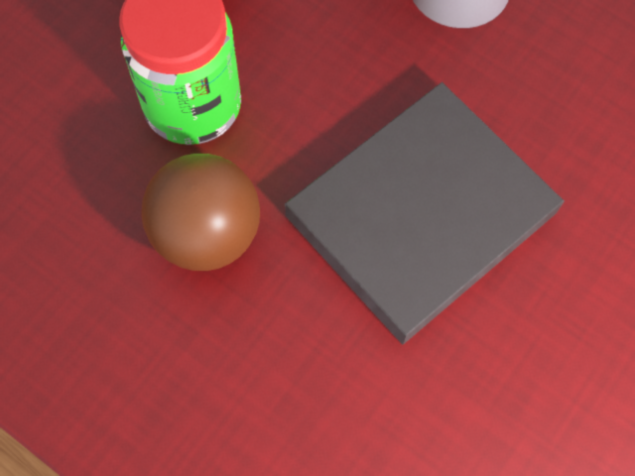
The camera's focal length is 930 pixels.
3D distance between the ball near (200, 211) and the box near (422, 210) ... 13 centimetres
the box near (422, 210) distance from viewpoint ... 54 centimetres
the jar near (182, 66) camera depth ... 49 centimetres
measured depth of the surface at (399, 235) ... 54 centimetres
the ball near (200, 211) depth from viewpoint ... 49 centimetres
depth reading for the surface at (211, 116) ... 55 centimetres
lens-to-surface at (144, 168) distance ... 57 centimetres
